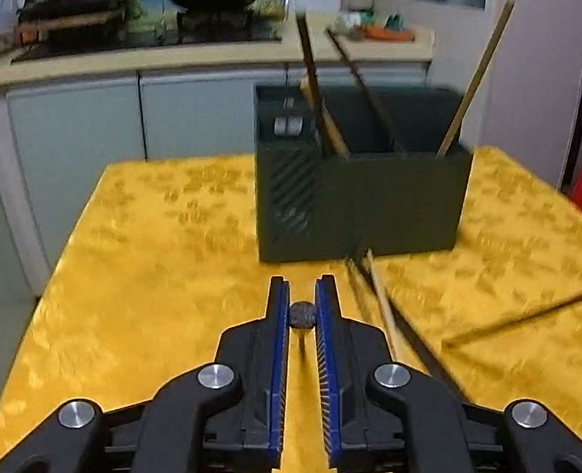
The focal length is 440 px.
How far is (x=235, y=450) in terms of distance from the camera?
0.065 meters

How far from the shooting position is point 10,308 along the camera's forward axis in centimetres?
106.8

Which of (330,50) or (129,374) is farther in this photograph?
(330,50)

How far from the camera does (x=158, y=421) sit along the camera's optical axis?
0.066 meters

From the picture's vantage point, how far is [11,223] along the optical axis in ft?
3.604

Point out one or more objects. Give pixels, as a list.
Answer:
- brown chopstick (573, 301)

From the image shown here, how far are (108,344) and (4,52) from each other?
124.1 centimetres

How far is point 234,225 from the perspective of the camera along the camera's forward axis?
19.61 inches

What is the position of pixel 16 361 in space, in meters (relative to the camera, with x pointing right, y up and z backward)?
(-0.224, -0.110, -0.305)

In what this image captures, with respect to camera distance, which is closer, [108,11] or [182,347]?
[182,347]

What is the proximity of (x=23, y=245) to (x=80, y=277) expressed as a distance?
93.7 centimetres

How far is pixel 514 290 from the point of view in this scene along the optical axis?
39.5cm

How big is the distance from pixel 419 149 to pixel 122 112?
32.08 inches

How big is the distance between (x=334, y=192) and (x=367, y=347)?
0.312 metres

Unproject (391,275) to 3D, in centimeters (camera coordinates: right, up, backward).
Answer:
(9.8, -3.9, -42.5)

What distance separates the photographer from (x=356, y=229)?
42.6 centimetres

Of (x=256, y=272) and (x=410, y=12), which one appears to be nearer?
(x=256, y=272)

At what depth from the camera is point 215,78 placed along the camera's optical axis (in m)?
1.002
